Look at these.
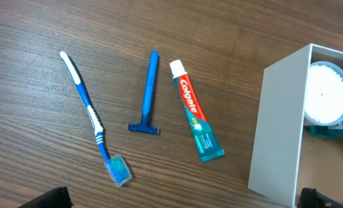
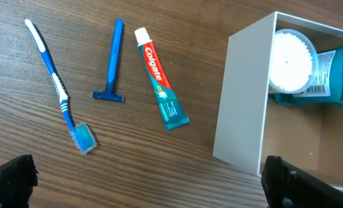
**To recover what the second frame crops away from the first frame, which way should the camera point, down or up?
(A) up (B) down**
(A) up

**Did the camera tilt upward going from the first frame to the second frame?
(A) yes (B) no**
(B) no

